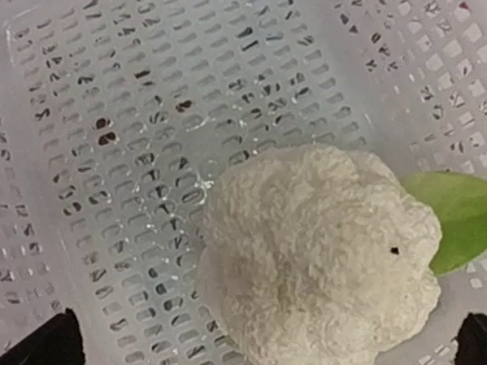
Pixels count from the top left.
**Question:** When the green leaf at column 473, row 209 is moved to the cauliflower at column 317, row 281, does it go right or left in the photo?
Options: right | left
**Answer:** left

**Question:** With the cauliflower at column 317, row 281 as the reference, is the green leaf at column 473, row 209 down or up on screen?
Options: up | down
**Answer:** up

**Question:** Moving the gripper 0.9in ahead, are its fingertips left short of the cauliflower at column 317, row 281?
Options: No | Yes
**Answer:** Yes

